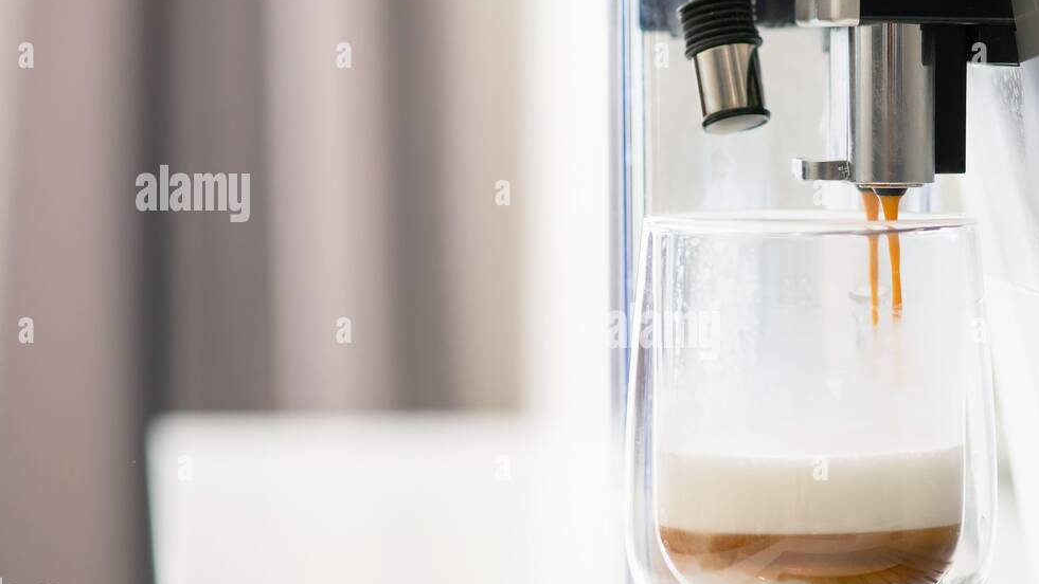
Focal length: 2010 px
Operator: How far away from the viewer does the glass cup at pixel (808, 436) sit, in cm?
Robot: Somewhere near 48.5 centimeters.
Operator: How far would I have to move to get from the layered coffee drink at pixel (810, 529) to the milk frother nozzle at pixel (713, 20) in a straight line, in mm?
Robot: About 129 millimeters.
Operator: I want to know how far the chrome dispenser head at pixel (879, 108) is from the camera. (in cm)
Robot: Around 50.0 centimeters.
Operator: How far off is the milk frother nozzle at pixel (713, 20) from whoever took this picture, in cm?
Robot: The camera is 49.9 centimeters from the milk frother nozzle at pixel (713, 20).
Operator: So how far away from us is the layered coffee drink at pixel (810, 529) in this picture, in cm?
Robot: Approximately 48.3 centimeters.
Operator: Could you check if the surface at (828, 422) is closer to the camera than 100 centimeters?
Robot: Yes.
